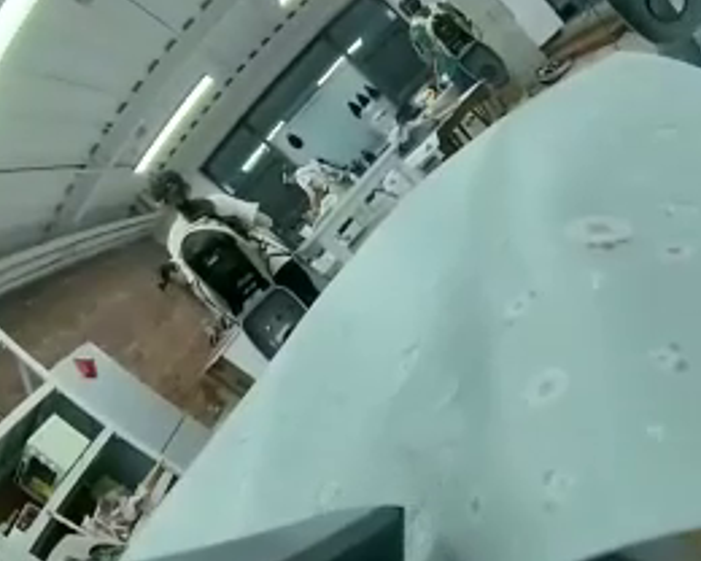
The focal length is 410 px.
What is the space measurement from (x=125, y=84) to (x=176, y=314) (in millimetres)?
2499

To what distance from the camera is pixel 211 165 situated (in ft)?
17.26

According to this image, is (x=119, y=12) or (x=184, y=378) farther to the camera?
(x=184, y=378)

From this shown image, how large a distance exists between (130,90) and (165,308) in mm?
2347

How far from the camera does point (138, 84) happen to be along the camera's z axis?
11.604 feet

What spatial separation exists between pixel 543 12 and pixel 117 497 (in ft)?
21.06

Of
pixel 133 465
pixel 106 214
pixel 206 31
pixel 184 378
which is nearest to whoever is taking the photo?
pixel 133 465

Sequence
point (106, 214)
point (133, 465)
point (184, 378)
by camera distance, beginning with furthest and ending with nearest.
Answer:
point (106, 214) → point (184, 378) → point (133, 465)

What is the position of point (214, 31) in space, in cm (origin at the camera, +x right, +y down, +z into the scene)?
(-131.9, -226.4, 348.1)

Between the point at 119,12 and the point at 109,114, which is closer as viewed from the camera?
the point at 119,12

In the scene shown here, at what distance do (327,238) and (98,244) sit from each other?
382.0 centimetres

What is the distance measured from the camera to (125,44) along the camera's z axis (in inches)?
114.59

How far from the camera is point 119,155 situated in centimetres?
388.4

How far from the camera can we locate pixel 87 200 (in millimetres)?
3857

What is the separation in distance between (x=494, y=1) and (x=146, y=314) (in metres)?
5.51

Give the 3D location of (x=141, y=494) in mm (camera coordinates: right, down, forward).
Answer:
(-1140, 1091, 1948)

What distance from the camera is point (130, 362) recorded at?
3.64 metres

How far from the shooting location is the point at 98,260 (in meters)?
4.46

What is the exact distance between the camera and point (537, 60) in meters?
4.46

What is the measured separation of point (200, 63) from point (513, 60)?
3609 mm

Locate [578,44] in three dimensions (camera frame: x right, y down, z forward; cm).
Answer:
(227.0, -255.7, 352.0)

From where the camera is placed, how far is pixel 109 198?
4496 millimetres

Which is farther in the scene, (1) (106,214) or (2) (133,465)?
(1) (106,214)
